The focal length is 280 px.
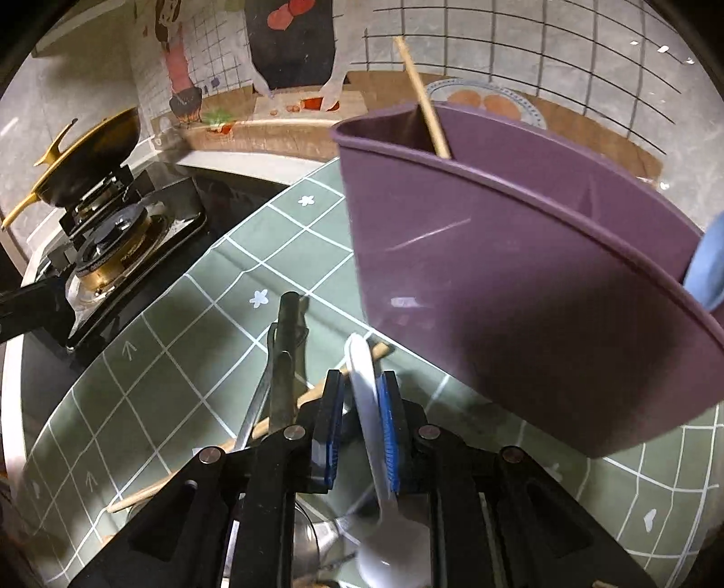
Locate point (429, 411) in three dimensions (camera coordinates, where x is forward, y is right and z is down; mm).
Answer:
(122, 32, 49)

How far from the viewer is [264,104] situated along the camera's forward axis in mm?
302

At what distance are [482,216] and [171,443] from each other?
6.99 inches

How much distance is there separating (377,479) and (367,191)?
0.114m

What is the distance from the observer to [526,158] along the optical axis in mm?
100

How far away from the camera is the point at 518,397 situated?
0.344 ft

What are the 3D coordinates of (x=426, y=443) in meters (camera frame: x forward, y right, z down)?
(0.073, 0.019, 0.040)

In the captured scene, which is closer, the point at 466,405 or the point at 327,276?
the point at 466,405

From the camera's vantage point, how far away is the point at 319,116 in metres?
0.273

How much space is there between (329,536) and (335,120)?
0.357 metres

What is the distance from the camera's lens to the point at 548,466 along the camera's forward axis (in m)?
0.096

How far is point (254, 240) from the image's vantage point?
0.205 meters

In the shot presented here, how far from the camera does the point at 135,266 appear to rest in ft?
0.642

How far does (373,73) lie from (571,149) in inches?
8.39

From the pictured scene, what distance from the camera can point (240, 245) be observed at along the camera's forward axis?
0.664ft

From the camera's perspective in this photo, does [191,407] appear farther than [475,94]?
No

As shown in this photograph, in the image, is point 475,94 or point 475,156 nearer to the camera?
point 475,156

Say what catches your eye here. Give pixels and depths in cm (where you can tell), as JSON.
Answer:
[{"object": "loose chopstick", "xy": [152, 490]}, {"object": "white spoon", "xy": [358, 353], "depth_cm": 13.3}, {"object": "wooden chopstick", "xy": [421, 95], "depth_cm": 10.8}, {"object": "black-handled utensil", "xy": [288, 344], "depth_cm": 14.6}, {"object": "blue spoon", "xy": [706, 267]}, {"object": "metal spoon", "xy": [312, 543], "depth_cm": 8.7}]
